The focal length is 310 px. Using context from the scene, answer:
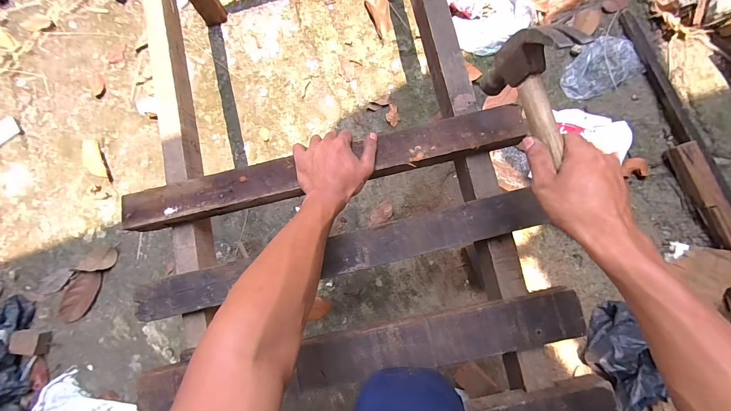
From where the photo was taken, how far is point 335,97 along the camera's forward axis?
84.5 centimetres

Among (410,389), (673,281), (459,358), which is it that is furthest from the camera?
(459,358)

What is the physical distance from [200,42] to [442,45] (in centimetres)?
73.3

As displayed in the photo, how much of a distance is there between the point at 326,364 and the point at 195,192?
327mm

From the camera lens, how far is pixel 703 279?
698 mm

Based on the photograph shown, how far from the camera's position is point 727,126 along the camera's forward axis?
76.5 centimetres

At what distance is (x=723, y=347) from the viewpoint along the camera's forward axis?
0.222 meters

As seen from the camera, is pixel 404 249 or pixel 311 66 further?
pixel 311 66

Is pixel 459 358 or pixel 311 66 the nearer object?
pixel 459 358

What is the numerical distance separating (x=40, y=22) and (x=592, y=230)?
1.456 metres

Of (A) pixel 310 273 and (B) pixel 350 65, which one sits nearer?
(A) pixel 310 273

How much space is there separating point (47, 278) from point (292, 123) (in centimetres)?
77.5

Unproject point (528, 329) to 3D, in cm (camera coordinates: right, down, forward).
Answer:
(22.1, 16.7, 42.5)

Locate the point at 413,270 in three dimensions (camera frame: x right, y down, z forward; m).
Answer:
(0.118, 0.160, 0.774)

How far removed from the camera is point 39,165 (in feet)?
2.900

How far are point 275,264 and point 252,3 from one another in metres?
0.935

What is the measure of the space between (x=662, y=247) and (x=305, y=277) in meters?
0.887

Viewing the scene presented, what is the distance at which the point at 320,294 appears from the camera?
0.776 meters

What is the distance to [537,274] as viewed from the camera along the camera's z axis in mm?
741

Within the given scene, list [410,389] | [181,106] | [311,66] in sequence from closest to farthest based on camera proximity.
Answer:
[410,389]
[181,106]
[311,66]

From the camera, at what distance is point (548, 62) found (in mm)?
829

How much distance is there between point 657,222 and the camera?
0.756m

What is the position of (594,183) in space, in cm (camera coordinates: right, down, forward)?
(20.7, -2.0, 28.5)
